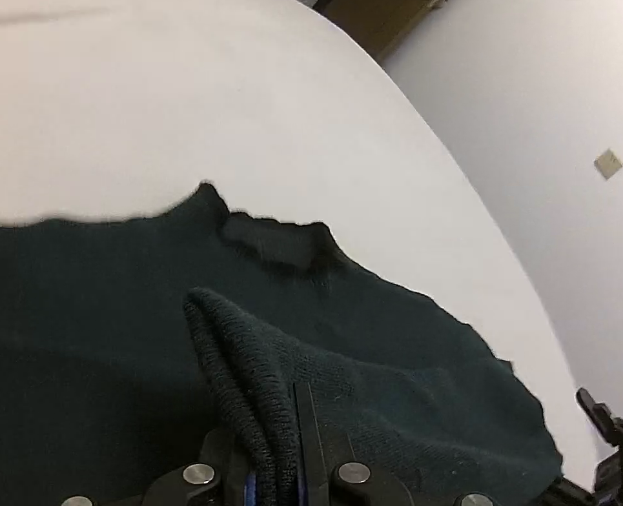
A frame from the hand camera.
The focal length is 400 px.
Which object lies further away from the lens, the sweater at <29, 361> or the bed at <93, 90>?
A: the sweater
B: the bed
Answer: B: the bed
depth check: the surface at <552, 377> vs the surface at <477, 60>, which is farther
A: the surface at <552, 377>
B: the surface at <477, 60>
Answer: B: the surface at <477, 60>
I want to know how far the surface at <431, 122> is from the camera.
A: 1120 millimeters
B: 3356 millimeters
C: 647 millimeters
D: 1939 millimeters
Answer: D: 1939 millimeters
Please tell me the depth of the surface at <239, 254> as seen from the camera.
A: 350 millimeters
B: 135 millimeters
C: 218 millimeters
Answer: C: 218 millimeters
